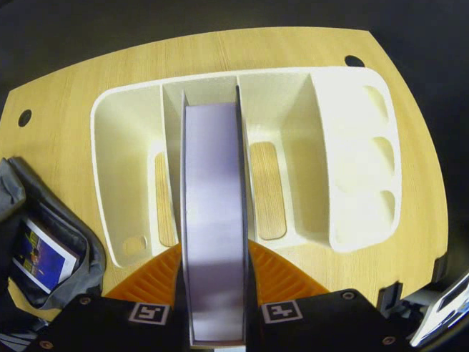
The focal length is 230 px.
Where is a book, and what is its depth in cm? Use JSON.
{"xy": [214, 203], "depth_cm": 11.4}
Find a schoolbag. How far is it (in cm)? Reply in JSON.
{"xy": [36, 246], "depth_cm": 32.7}
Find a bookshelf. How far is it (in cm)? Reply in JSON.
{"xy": [123, 174], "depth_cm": 29.5}
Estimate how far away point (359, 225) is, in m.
0.20
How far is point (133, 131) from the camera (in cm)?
31.8
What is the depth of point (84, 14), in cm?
31.7
